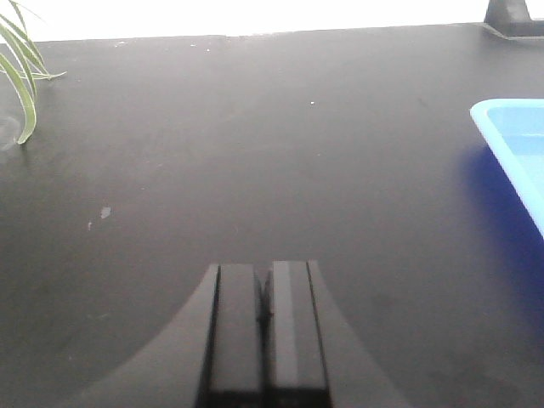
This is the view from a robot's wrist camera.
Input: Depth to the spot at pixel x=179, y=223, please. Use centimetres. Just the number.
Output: 34.3
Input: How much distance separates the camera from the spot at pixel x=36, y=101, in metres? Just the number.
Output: 0.551
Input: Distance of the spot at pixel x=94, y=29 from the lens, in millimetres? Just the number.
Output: 750
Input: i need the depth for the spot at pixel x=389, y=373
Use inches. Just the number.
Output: 9.2
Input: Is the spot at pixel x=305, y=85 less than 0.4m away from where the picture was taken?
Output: No
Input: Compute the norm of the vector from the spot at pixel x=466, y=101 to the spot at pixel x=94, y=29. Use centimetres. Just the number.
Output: 62.0
